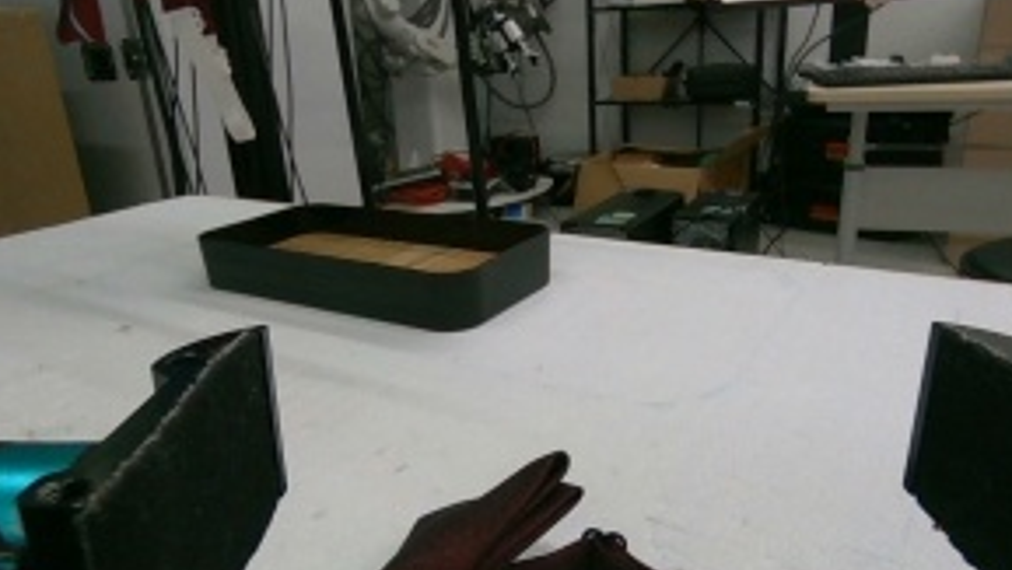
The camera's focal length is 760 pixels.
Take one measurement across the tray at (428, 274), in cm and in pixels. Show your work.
Physical span ≈ 20.2 cm
Edges: (199, 250), (545, 282)
Span in pixels = sqrt((545 - 199)^2 + (282 - 250)^2) = 347 px
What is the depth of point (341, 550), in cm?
21.5
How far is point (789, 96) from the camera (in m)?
2.793
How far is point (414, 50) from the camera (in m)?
2.845
